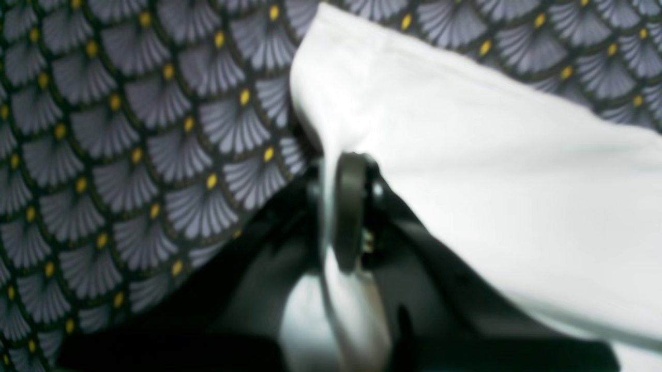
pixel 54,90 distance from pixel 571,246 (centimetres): 25.0
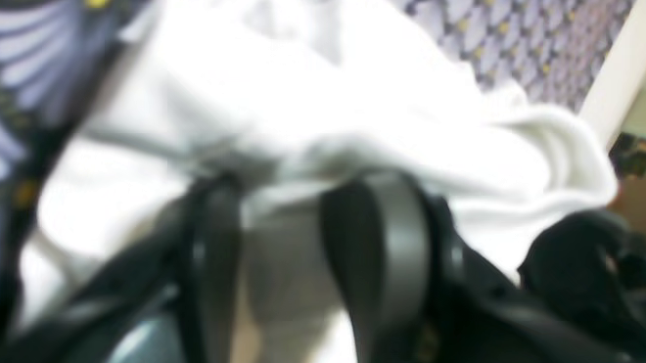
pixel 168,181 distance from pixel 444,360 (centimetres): 6.1
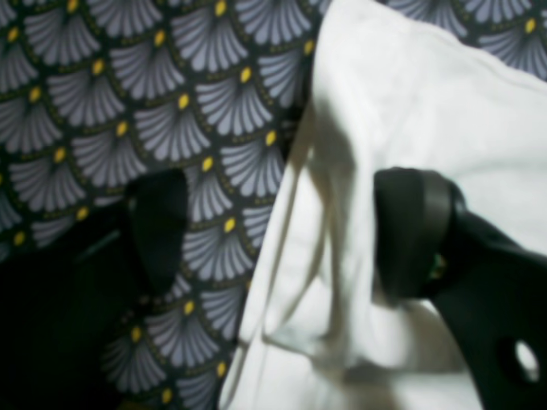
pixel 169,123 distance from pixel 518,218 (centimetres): 14.5
